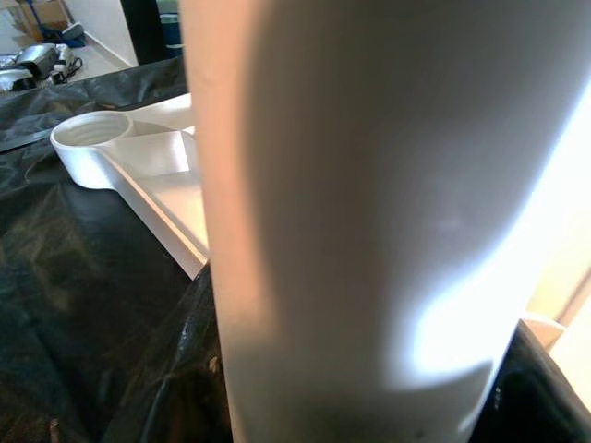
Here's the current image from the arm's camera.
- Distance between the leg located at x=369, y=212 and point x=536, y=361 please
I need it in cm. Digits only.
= 3.9
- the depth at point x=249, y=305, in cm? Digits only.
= 5.7
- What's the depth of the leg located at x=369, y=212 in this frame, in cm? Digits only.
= 4.9
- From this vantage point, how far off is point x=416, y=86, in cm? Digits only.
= 4.2
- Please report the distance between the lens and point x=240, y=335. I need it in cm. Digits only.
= 5.9
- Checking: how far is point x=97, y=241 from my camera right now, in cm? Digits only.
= 25.3
